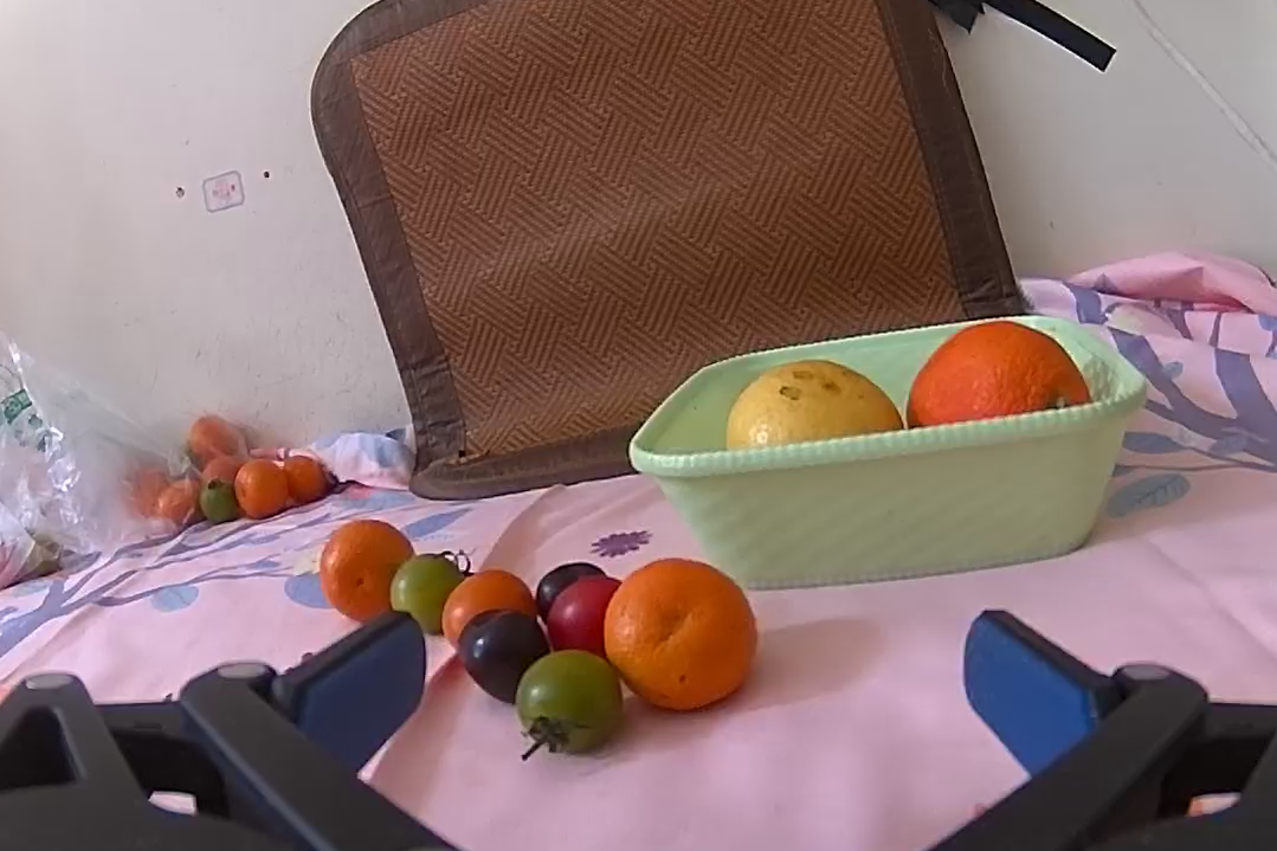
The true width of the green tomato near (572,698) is 3 cm.
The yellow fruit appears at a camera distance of 29 cm.
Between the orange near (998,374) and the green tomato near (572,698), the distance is 17 cm.
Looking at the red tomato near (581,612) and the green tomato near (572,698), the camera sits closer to the green tomato.
